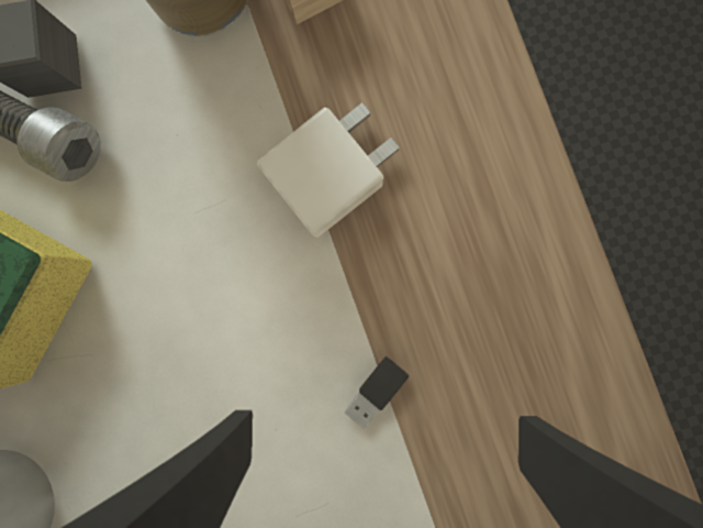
Q: Depth to the bolt at [49, 139], please. Give it in centimeters. Tell me briefly.
A: Roughly 18.7 cm.
Q: Depth to the block at [36, 51], please. Give it in centimeters. Tell me briefly.
A: Roughly 19.2 cm.
Q: Depth to the plug at [376, 392], please. Give it in centimeters. Tell me briefly.
A: Roughly 19.6 cm.
Q: Depth to the spot at [352, 39], please. Give it in centimeters. Tell me briefly.
A: Roughly 21.5 cm.
Q: Depth to the spot at [479, 79], please. Give it in centimeters. Tell me briefly.
A: Roughly 21.0 cm.
Q: Depth to the spot at [301, 45], please. Give it in centimeters. Tell me briefly.
A: Roughly 21.6 cm.
Q: What's the depth of the spot at [548, 136] in this frame? Give it in centimeters. Tell me briefly.
A: About 20.7 cm from the camera.
